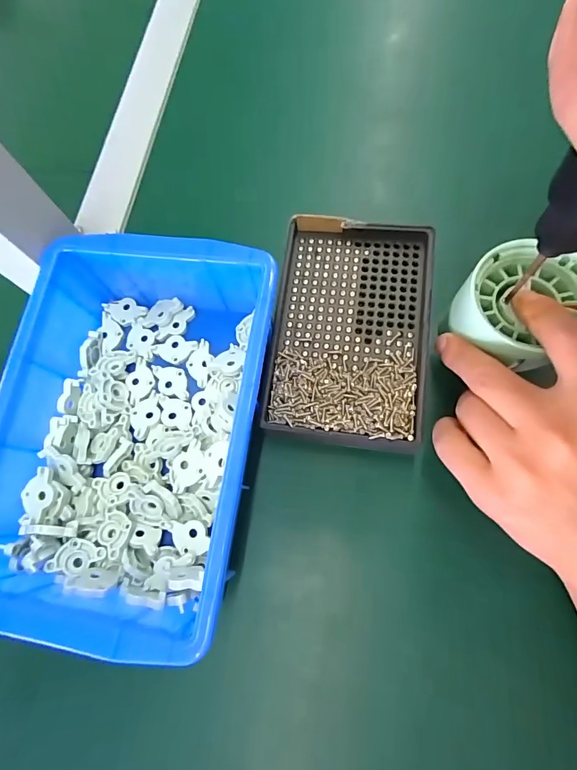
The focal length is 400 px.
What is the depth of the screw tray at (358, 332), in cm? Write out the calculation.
Edges: (364, 223), (339, 444)
Physical size ≈ 13.6 cm
Size in pixels = √((364 − 339)² + (444 − 223)²) = 222 px
Depth = focal length × physical size / size in pixels = 400 × 13.6 / 222 = 24.5 cm
